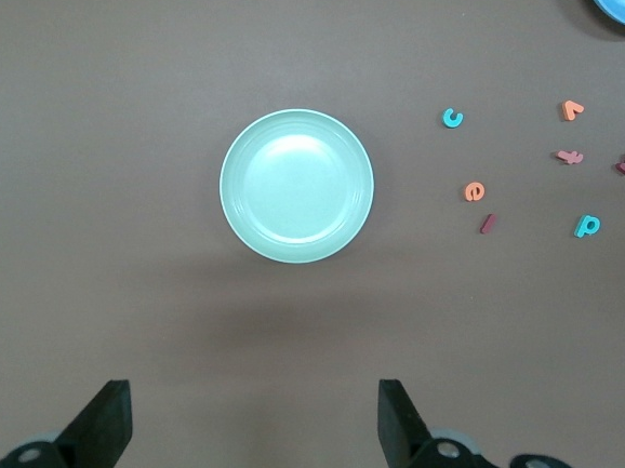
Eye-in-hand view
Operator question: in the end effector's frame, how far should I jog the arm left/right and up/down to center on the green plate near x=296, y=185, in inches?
You'd move 1.1in right and 3.4in up.
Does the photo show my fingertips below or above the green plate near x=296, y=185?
In the photo, the fingertips are below the green plate near x=296, y=185.
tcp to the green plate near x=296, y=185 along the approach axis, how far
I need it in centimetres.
Close to 39.7cm.
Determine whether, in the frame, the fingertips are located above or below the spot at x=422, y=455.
The fingertips appear above the spot at x=422, y=455 in the frame.
